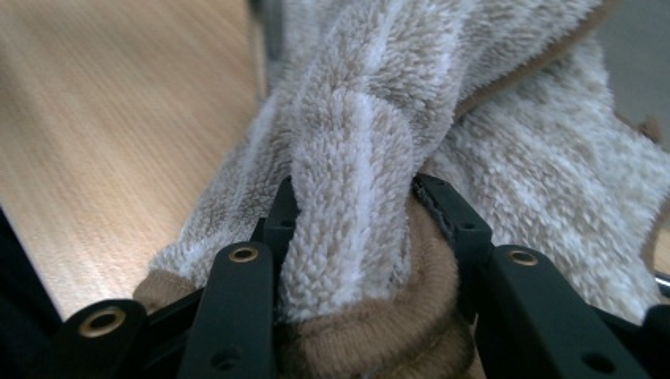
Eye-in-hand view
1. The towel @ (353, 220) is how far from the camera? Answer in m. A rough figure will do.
0.07 metres
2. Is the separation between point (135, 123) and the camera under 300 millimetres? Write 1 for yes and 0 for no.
1
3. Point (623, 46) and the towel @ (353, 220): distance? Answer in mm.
220 millimetres
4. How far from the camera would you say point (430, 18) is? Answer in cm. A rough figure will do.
9 centimetres
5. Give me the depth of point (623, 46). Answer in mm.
195 millimetres
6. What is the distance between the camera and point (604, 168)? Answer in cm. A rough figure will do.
12 centimetres
